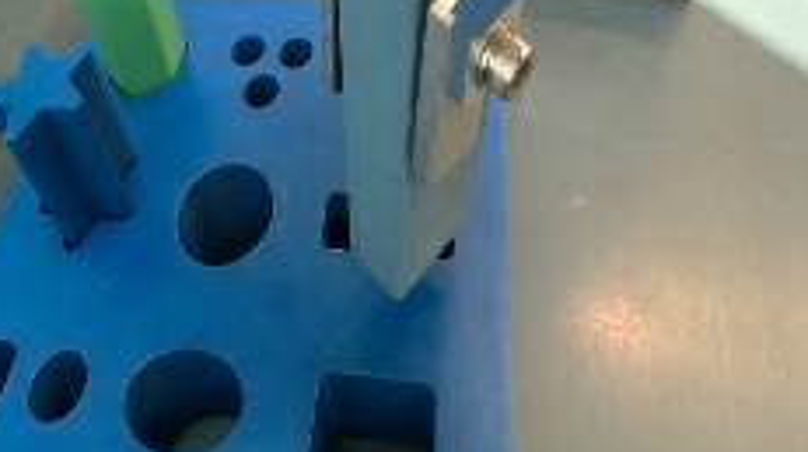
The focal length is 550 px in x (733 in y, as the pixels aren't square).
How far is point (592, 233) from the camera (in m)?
0.29
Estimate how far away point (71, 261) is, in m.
0.24
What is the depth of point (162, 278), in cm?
23.0
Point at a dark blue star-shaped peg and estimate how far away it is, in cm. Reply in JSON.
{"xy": [61, 120], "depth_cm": 21.2}
